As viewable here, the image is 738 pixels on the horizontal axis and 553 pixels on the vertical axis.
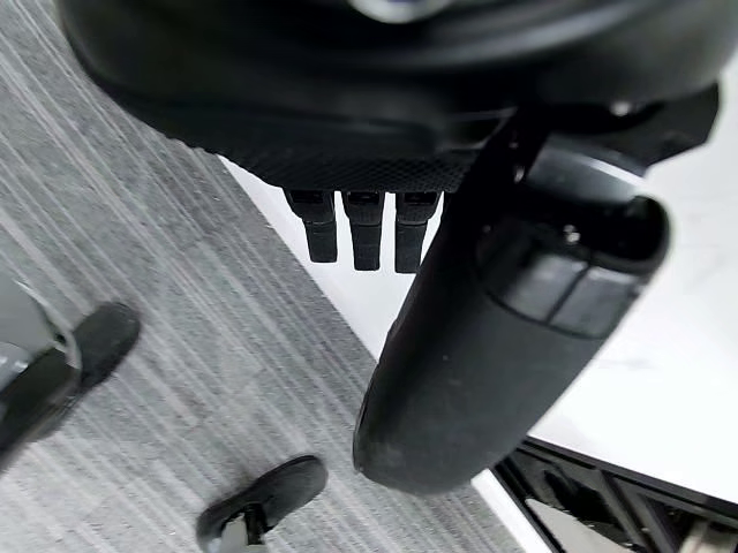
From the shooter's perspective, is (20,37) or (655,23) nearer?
(655,23)

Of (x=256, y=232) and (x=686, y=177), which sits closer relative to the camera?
(x=686, y=177)

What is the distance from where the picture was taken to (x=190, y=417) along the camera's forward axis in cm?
50.6

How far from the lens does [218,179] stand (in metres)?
0.549

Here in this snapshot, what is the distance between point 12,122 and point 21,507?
51.9 centimetres

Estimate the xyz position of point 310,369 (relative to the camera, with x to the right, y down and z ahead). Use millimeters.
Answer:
(-125, 127, 572)

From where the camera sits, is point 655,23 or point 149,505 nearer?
point 655,23

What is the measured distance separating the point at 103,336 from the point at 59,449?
0.160 metres

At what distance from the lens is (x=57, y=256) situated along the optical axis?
0.462m

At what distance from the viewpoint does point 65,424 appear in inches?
18.01

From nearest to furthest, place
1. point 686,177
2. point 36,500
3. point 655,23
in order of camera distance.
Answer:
point 655,23
point 686,177
point 36,500

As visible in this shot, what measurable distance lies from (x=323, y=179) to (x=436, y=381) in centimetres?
5.0

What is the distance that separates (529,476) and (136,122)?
0.738 metres

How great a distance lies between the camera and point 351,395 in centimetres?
59.4

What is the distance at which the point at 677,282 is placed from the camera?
0.146 meters

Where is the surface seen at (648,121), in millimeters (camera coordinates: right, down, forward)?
(34, -22, 45)

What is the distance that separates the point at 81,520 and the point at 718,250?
27.94 inches

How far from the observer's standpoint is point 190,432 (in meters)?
0.504

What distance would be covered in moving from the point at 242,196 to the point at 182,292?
0.178 m

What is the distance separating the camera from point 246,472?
0.525 metres

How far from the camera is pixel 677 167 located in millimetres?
121

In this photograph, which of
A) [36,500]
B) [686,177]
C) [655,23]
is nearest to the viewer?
[655,23]

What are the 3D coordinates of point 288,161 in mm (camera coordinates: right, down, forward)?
(-19, -26, 68)
